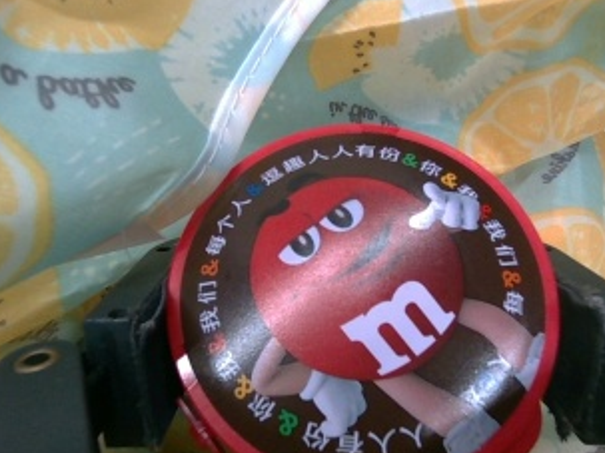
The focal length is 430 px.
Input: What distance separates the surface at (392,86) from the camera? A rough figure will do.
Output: 0.12 meters
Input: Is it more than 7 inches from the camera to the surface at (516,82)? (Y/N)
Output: N
